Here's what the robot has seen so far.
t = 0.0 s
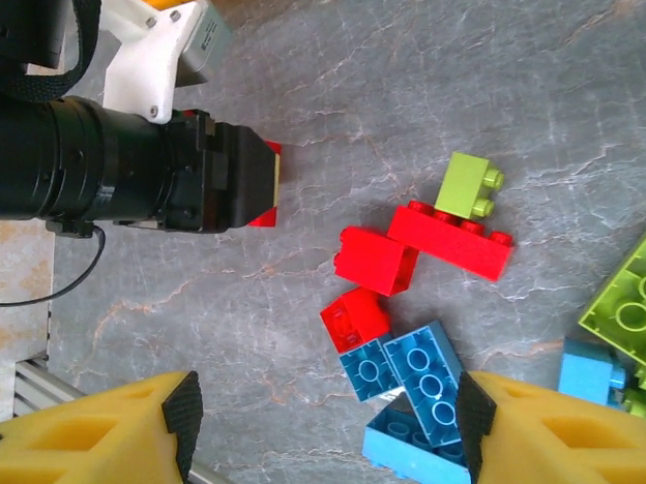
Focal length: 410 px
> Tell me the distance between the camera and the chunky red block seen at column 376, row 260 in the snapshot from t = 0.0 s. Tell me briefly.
Depth: 23.6 centimeters.
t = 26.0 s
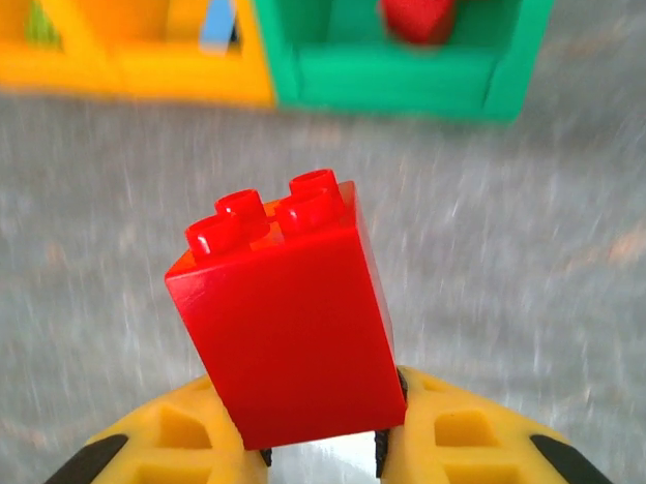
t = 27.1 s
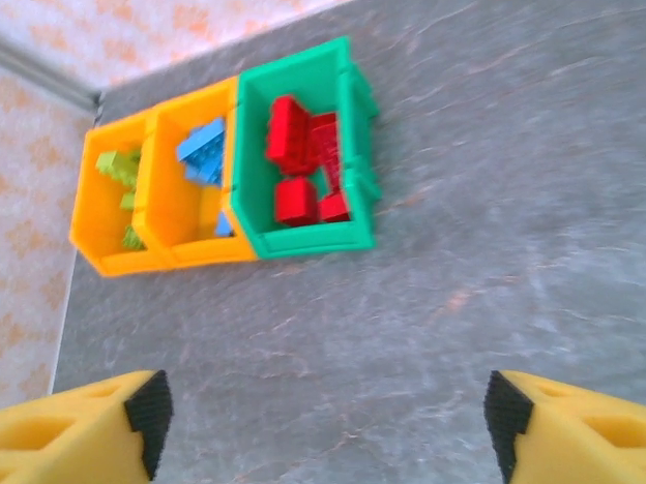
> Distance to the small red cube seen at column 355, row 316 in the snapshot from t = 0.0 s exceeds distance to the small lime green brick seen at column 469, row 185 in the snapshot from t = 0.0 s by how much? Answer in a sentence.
Depth difference is 3.5 centimeters.
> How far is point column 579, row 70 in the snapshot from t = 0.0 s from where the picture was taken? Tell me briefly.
Roughly 20.8 centimeters from the viewpoint.
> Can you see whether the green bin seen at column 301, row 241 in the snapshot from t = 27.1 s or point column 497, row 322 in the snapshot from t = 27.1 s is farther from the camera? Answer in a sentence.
The green bin seen at column 301, row 241 in the snapshot from t = 27.1 s is more distant.
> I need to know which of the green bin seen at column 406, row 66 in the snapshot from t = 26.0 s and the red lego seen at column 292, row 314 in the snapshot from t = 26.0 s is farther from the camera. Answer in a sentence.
The green bin sits farther back.
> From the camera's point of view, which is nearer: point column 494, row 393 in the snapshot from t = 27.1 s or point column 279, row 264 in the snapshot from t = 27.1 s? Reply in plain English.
Looks like point column 494, row 393 in the snapshot from t = 27.1 s.
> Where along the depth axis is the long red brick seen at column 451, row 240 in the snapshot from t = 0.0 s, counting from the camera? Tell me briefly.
Around 21.3 centimeters.
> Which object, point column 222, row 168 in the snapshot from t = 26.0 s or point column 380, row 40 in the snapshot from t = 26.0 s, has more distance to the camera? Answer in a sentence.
Point column 222, row 168 in the snapshot from t = 26.0 s is deeper.
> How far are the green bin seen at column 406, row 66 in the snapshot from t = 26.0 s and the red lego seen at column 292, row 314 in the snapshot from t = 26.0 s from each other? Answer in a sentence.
I get 15.3 centimeters.
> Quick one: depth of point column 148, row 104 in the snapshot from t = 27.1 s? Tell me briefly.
59.6 centimeters.
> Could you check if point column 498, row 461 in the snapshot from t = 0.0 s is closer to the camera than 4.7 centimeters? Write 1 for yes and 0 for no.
0
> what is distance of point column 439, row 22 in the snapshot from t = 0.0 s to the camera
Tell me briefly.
Somewhere near 24.4 centimeters.
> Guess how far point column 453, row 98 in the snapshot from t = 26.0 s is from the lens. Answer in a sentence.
Point column 453, row 98 in the snapshot from t = 26.0 s sits about 18.1 centimeters away.
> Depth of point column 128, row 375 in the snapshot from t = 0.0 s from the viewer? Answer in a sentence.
Point column 128, row 375 in the snapshot from t = 0.0 s sits about 41.8 centimeters away.
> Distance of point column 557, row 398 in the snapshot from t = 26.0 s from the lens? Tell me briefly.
20.0 centimeters or so.
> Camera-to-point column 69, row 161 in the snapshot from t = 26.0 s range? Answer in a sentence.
The camera is 31.3 centimeters from point column 69, row 161 in the snapshot from t = 26.0 s.
